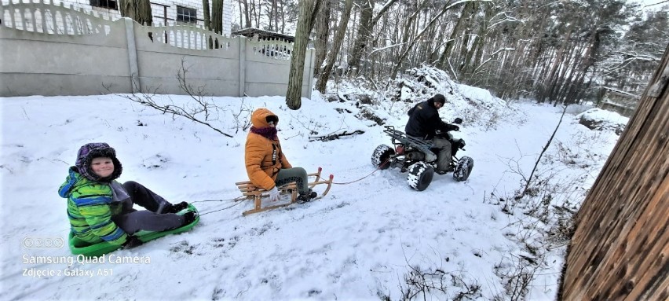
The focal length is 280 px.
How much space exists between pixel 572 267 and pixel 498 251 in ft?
2.27

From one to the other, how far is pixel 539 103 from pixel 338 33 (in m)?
29.8

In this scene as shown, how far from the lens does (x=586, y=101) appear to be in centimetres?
3191

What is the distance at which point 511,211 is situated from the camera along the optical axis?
427 cm

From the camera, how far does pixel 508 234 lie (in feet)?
12.0

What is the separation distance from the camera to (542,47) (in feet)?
98.7

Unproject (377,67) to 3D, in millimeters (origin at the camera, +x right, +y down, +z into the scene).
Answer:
(2280, -4392, 14750)

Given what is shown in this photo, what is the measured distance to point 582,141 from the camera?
10977 mm

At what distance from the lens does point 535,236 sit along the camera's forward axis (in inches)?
143

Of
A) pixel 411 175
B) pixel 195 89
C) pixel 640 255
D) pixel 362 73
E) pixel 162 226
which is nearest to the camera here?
pixel 640 255

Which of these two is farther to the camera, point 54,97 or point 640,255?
point 54,97

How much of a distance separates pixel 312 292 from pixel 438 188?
10.7 ft

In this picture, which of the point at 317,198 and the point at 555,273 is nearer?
the point at 555,273

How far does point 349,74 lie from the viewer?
14.0 m

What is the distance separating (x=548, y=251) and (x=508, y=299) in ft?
3.86

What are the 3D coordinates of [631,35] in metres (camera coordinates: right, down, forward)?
(24.82, -9.57, 23.12)

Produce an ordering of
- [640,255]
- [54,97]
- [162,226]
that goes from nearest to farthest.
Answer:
[640,255], [162,226], [54,97]

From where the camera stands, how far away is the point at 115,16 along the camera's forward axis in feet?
45.3

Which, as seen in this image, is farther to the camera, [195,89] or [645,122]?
[195,89]

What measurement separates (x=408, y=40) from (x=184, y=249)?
571 inches

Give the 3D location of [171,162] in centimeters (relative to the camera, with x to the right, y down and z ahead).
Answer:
(-276, 20, 470)

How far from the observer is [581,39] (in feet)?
94.3

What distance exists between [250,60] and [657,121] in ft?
27.5
